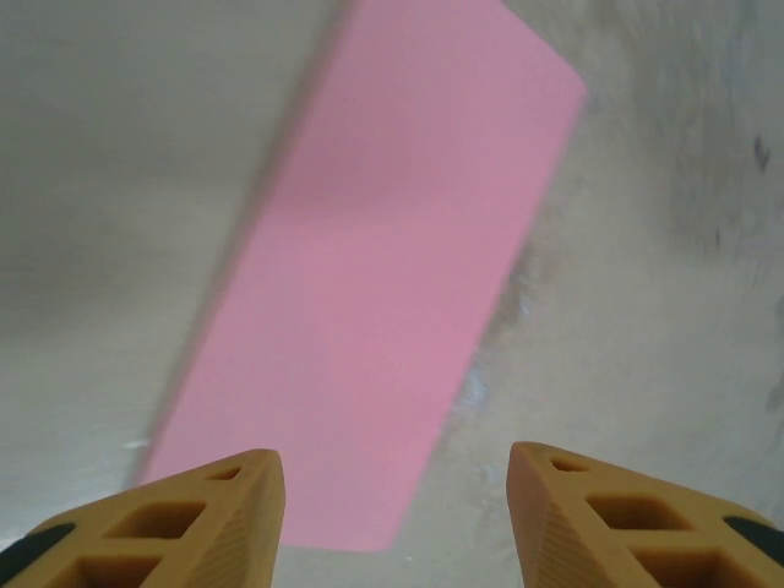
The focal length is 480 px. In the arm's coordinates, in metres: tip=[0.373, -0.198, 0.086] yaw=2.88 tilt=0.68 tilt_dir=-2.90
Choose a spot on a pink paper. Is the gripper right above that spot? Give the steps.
Pink paper: at (355, 309)
Where the gripper would land: (265, 374)
Gap right in the picture: about 0.032 m
Gap up in the picture: about 0.017 m
Picture right, in the arm's axes = (cos(yaw), sin(yaw)) = (cos(2.88), sin(2.88)) = (-0.966, 0.259)
Picture up, in the arm's axes = (-sin(yaw), cos(yaw)) = (-0.259, -0.966)
Move = gap right * picture right + gap up * picture up = 0.032 * (-0.966, 0.259) + 0.017 * (-0.259, -0.966) = (-0.035, -0.008) m
Target = tip + move = (0.373, -0.198) + (-0.035, -0.008) = (0.338, -0.206) m
Length of the move = sqrt((-0.035)^2 + (-0.008)^2) = 0.036 m
Lined up (within 0.02 m)? 0.036 >= 0.02, so no
